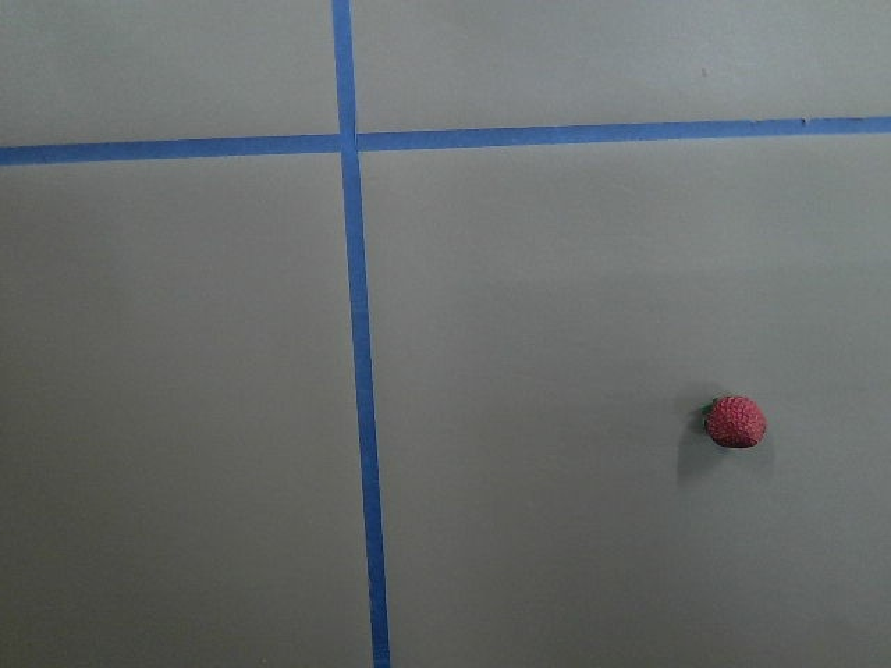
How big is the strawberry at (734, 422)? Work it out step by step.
Actual size ≈ 3.0 cm
Edge pixels: (734, 395), (734, 447)
Apparent size = 447 - 395 = 52 px
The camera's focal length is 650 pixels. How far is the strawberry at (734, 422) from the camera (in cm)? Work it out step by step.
Depth = focal length * actual size / apparent size = 650 * 3.0 / 52 = 37.5 cm
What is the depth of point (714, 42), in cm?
37.0
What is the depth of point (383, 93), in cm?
35.8
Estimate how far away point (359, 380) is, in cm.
36.6
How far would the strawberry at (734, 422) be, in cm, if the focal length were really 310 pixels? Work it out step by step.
Depth = focal length * actual size / apparent size = 310 * 3.0 / 52 = 17.9 cm
